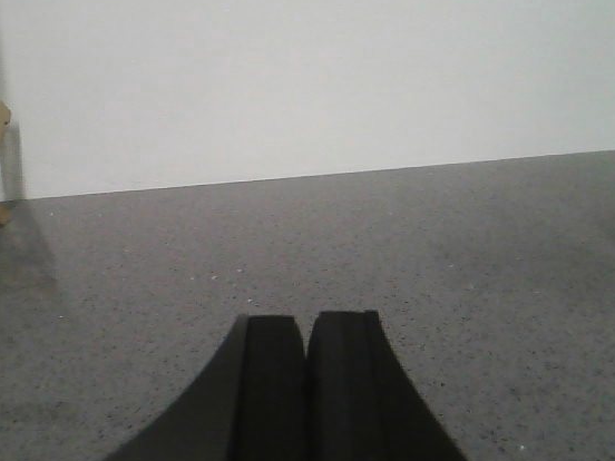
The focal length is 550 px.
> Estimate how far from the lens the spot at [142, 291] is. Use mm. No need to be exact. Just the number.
428
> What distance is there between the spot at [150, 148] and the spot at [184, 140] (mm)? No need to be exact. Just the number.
43
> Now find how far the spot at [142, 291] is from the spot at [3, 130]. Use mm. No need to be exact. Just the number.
378
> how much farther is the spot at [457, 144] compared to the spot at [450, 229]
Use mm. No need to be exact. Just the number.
186
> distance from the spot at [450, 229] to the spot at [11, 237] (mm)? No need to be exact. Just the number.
430
